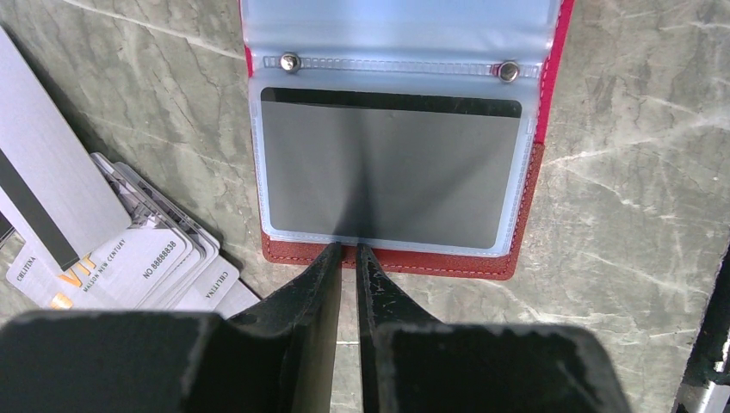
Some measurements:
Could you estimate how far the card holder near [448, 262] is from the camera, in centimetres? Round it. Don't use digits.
fifteen centimetres
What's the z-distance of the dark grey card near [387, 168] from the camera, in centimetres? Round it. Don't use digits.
thirteen centimetres
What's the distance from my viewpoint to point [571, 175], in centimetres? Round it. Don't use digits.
fourteen centimetres
